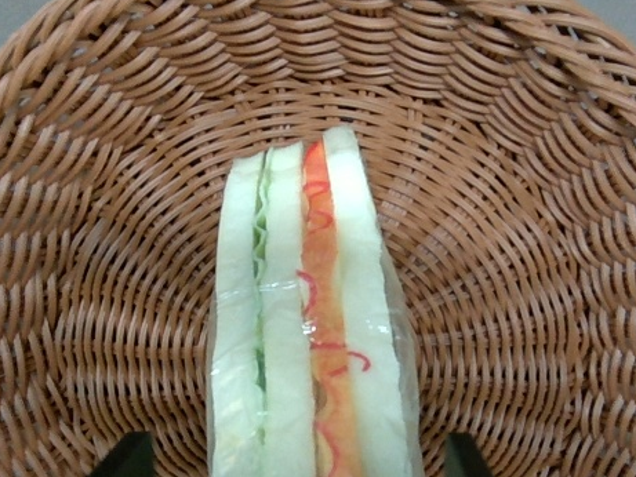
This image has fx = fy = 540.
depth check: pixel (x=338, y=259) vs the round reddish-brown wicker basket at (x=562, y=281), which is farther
It's the round reddish-brown wicker basket at (x=562, y=281).
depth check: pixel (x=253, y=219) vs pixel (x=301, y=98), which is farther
It's pixel (x=301, y=98).
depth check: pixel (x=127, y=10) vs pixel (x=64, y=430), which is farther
It's pixel (x=64, y=430).
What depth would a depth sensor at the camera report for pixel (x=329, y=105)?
Maybe 0.207 meters.
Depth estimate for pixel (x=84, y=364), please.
0.228 meters or so.
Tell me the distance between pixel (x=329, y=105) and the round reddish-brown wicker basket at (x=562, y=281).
approx 0.115 meters
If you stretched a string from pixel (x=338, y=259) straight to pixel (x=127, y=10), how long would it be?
It comes to 0.100 meters.
